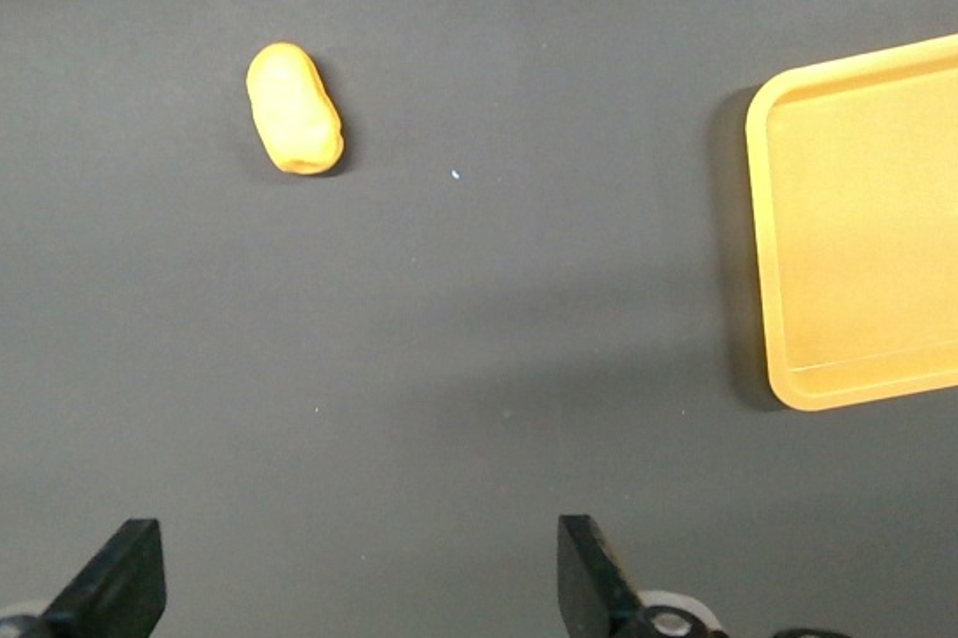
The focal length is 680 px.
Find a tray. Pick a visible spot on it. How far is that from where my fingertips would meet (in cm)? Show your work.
Where the fingertips would meet: at (362, 561), depth ≈ 16.4 cm
Tray: at (855, 133), depth ≈ 49.7 cm
Forward = object depth - fingertip depth = 49.7 - 16.4 = 33.3 cm
Right of the fingertips ≈ 34.5 cm
Down from the fingertips ≈ -19.0 cm
Total distance = √(forward² + right² + down²) = √(33.3² + 34.5² + (-19.0)²) = 51.6 cm
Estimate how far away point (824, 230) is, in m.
0.51
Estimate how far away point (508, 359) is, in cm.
55.0
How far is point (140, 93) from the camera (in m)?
0.51
